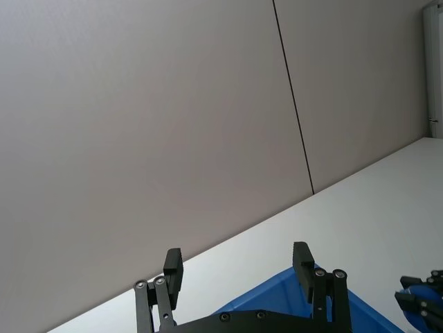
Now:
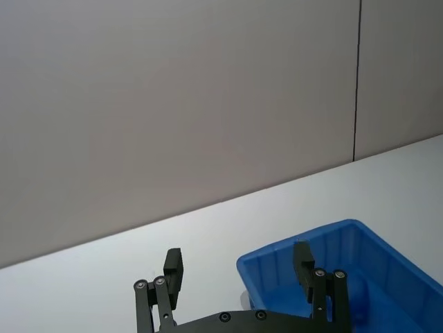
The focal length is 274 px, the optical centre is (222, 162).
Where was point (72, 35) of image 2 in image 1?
[16, 126]
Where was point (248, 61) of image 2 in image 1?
[192, 121]
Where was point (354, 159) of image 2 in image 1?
[314, 192]
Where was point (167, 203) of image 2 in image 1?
[136, 270]
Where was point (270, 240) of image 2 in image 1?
[239, 292]
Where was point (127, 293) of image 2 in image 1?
out of view
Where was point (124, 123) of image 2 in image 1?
[79, 200]
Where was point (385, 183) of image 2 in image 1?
[344, 212]
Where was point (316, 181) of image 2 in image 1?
[281, 220]
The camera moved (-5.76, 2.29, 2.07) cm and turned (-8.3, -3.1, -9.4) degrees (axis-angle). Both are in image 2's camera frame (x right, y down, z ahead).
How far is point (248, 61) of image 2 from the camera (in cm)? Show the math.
Same point in image 1: (192, 121)
Lens distortion: small
Without the rotation = (192, 121) rotated by (8.3, 3.1, 9.4) degrees = (217, 76)
Disparity in x = 217 - 248 = -31 px
Pixels from centre = 217 - 222 = -5 px
Depth = (focal length · move right - pixels from centre · move ahead) / disparity = (274 · (-5.76) - (-5) · 2.07) / (-31) = (-1578.24 - (-10.35)) / (-31) = -1567.89 / (-31) = 50.6 cm
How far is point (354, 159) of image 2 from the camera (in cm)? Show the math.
Same point in image 1: (314, 192)
Lens distortion: small
Without the rotation = (314, 192) rotated by (8.3, 3.1, 9.4) degrees = (327, 169)
Disparity in x = 327 - 354 = -27 px
Pixels from centre = 327 - 222 = 105 px
Depth = (focal length · move right - pixels from centre · move ahead) / disparity = (274 · (-5.76) - 105 · 2.07) / (-27) = (-1578.24 - 217.35) / (-27) = -1795.59 / (-27) = 66.5 cm
